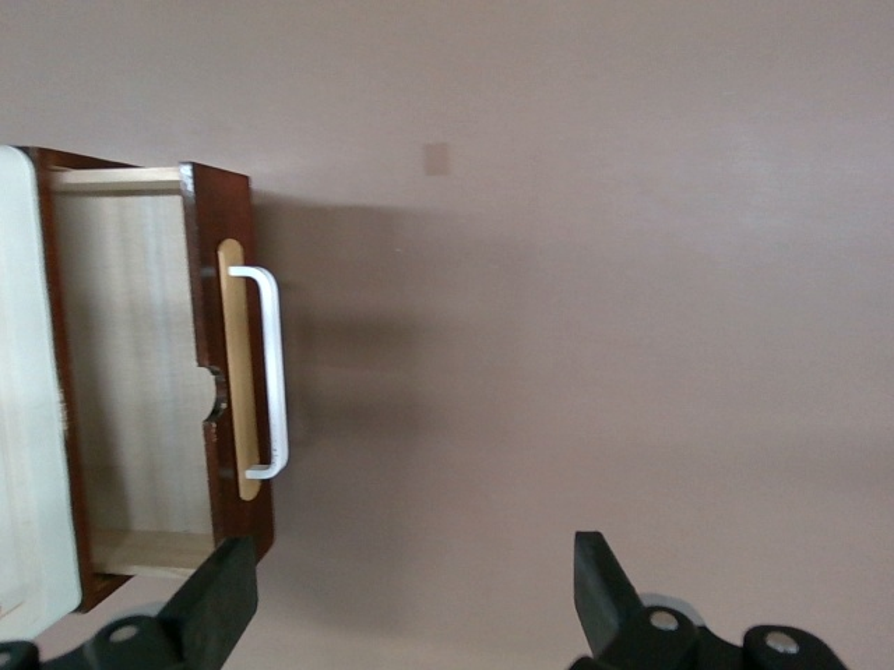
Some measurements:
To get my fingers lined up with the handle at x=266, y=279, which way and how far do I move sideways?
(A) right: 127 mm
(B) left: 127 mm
(B) left: 127 mm

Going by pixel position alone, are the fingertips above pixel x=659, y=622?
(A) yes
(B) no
(A) yes

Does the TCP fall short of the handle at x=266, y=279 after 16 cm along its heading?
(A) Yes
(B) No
(A) Yes

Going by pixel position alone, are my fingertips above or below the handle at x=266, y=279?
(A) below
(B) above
(A) below

